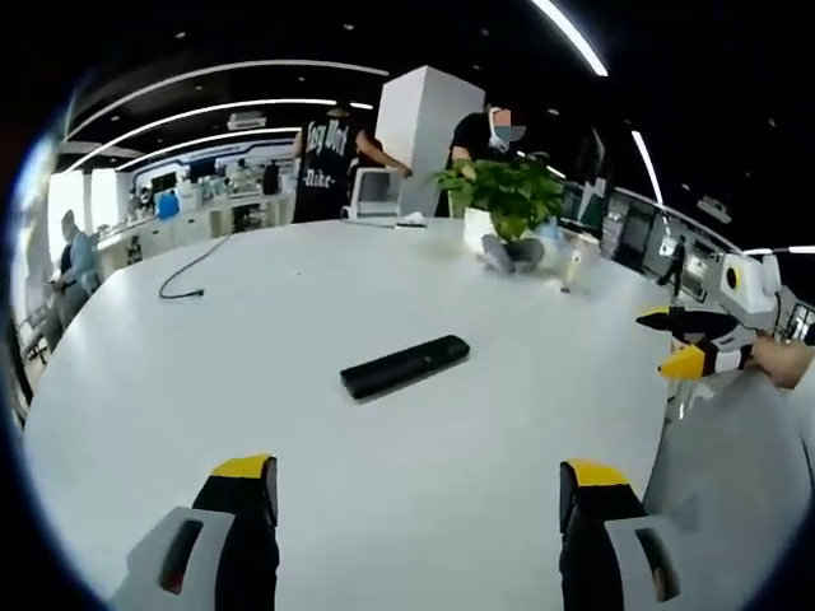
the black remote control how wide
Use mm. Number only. 38
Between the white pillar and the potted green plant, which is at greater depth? white pillar
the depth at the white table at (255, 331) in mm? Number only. 308
